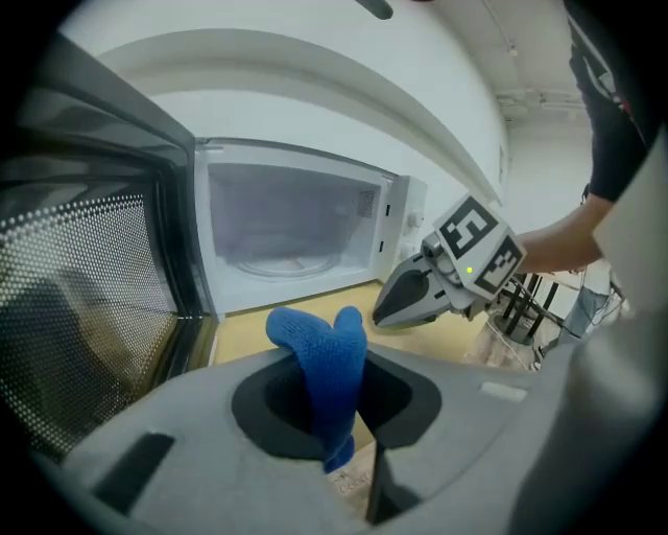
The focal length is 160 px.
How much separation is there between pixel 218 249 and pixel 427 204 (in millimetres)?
1176

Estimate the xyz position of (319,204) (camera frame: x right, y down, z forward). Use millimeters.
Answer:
(-44, -195, 482)

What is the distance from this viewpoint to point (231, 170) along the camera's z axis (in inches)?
6.84

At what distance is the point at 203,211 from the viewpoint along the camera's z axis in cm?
14.8

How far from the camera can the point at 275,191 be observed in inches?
16.63

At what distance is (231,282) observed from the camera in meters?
0.231

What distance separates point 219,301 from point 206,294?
3.9cm

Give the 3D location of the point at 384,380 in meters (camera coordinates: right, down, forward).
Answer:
(0.025, 0.058, 0.066)

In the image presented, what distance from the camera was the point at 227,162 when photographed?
0.146 meters

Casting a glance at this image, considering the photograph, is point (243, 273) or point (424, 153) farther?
point (424, 153)

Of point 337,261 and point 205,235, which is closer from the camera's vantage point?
point 205,235

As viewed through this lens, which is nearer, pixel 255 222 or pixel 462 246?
pixel 462 246

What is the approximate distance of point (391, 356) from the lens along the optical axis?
77 millimetres

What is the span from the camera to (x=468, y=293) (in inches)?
5.17

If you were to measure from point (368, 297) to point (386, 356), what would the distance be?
256mm

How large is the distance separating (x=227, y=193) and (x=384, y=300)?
1.447 ft

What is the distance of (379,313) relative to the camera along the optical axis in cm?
21.3

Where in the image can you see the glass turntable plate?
[279, 261]
